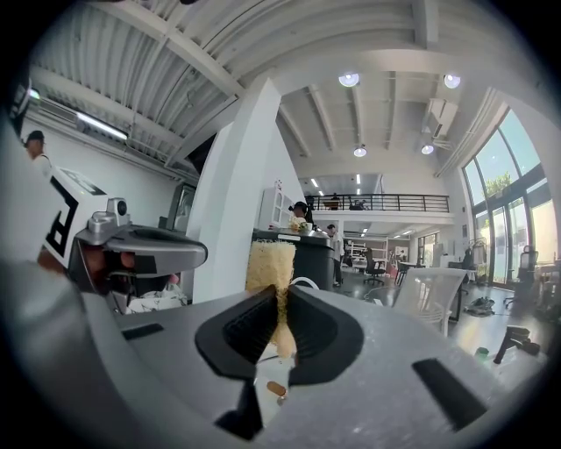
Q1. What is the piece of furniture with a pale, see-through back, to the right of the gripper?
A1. It is a chair.

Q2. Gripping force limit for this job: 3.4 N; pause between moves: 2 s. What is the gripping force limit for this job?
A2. 3.4 N

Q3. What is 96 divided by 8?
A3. 96 divided by 8 is 12.

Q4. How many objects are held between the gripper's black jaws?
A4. One

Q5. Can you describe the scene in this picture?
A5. A wide-angle view shows a bright, high-ceilinged workspace with white walls, tall windows on the right and a railed upper level at the back. In front, a gripper with black jaws holds a pale yellow, spongy-looking object. A few people are in the background, along with desks and chairs.

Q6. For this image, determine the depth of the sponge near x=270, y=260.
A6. 0.12 m

